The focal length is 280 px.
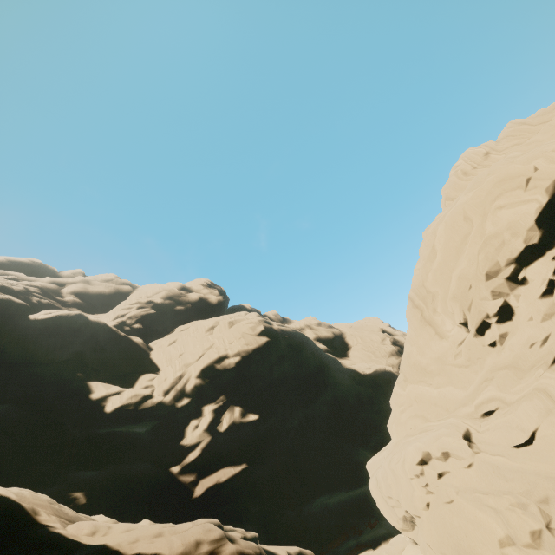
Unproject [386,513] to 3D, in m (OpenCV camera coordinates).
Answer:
(8.60, 18.67, 21.92)

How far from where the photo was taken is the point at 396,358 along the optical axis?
7862 cm

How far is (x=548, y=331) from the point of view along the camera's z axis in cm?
1570

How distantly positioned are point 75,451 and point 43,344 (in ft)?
72.0

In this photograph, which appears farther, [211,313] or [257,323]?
[211,313]

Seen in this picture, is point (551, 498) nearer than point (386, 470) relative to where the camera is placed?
Yes

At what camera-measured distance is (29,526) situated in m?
7.65

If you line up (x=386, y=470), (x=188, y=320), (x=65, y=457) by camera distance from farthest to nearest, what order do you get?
(x=188, y=320) → (x=65, y=457) → (x=386, y=470)

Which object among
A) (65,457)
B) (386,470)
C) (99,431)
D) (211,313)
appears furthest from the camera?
(211,313)

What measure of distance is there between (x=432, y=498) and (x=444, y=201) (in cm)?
2922

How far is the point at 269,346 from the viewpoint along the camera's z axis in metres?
50.7

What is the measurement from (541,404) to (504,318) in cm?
549

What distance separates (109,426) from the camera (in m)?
37.3

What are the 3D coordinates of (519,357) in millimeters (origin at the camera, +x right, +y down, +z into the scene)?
(14428, 4792, 16578)

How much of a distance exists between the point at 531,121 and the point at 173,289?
73576 mm

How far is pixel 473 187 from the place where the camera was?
72.5 feet

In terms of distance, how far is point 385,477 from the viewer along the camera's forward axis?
2069 cm

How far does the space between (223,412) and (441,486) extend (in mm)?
32260

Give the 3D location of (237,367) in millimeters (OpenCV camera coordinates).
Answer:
(-6512, 14494, 44812)

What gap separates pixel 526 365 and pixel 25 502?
23.6 meters

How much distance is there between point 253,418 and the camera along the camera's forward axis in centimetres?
4041

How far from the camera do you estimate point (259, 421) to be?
134ft

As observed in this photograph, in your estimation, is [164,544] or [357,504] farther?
[357,504]
